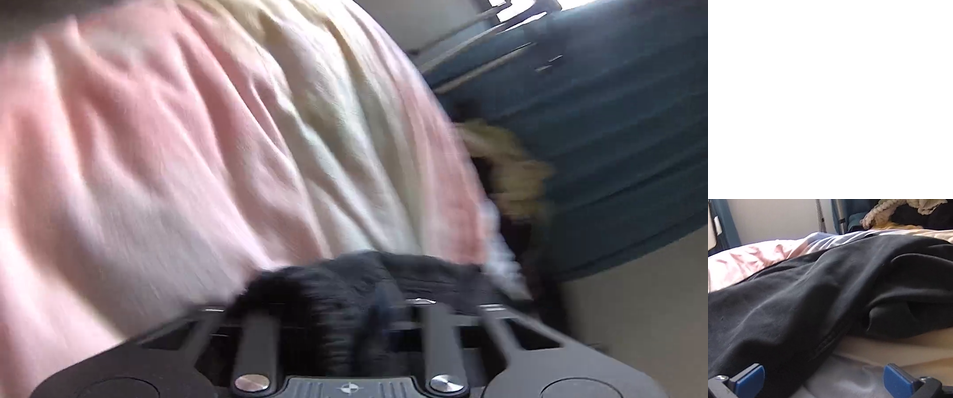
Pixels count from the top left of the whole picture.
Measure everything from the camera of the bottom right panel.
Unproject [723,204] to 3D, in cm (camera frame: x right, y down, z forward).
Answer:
(-93.2, -84.9, 161.6)

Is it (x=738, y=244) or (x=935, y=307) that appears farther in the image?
(x=738, y=244)

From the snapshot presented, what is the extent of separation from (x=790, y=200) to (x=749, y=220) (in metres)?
0.435

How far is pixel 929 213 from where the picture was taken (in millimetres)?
993

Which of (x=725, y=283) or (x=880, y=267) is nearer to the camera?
(x=880, y=267)

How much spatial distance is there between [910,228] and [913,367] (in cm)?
101.9

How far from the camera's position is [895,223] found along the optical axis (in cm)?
115.2

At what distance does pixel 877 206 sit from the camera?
124.0cm

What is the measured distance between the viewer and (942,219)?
93.3 cm

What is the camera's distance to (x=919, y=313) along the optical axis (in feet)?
0.694

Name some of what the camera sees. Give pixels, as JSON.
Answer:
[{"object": "black garment", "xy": [799, 302]}]

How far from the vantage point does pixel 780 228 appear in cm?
172.1

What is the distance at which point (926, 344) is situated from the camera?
8.15 inches

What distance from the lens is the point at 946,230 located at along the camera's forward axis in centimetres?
49.5

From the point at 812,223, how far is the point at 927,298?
1.561 meters

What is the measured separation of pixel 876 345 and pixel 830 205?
132.1cm

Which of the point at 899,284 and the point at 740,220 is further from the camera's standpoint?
the point at 740,220

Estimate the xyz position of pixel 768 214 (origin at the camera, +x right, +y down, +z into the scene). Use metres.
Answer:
(-0.517, -0.717, 1.682)
